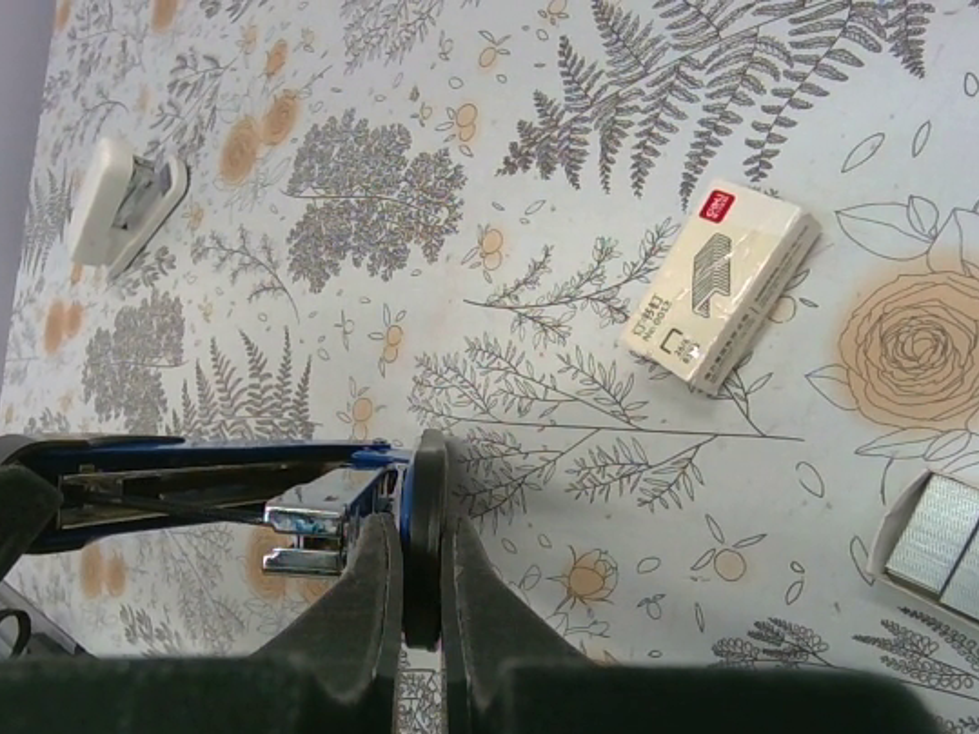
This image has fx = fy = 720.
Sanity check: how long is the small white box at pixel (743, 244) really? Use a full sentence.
The true length of the small white box at pixel (743, 244), not its pixel size, is 2.1 in.

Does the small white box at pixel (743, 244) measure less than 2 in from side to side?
Yes.

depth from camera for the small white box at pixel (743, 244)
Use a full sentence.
Measured from the camera, the small white box at pixel (743, 244) is 7.6 in away.

